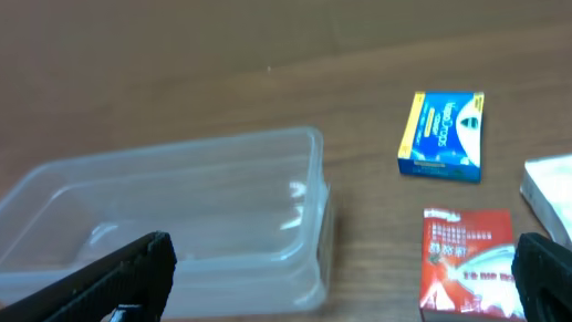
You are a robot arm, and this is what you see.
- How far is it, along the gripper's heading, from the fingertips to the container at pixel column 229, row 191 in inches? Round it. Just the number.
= 10
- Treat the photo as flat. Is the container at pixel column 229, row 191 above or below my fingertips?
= above
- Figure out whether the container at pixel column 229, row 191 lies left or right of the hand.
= left
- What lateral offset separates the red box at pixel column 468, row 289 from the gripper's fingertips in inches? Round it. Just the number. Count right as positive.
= +4
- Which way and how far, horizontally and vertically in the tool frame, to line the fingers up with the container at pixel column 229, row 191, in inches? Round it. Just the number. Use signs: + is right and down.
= [-5, +6]
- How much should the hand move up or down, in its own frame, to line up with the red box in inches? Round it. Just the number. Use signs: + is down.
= +6
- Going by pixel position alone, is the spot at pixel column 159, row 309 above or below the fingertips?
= below
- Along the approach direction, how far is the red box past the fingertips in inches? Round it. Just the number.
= 4
